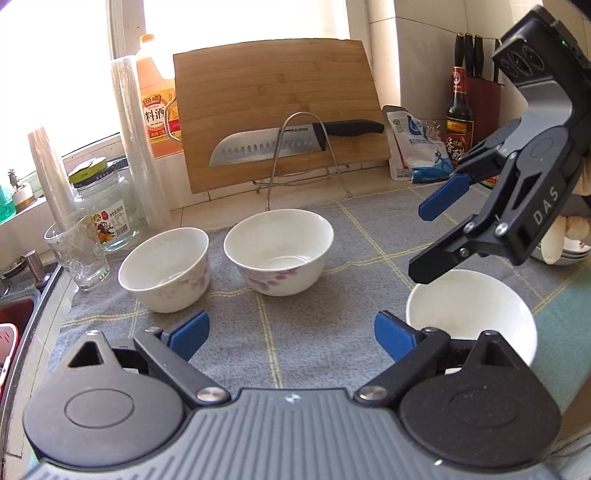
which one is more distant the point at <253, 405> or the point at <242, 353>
It would be the point at <242, 353>.
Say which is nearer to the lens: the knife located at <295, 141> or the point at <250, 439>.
The point at <250, 439> is closest.
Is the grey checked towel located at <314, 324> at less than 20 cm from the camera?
no
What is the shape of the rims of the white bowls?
The rims of the white bowls are round.
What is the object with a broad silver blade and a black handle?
The object is a kitchen knife.
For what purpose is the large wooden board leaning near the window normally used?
Cutting food
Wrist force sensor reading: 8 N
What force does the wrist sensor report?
8 N
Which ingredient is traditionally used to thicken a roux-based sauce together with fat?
Flour
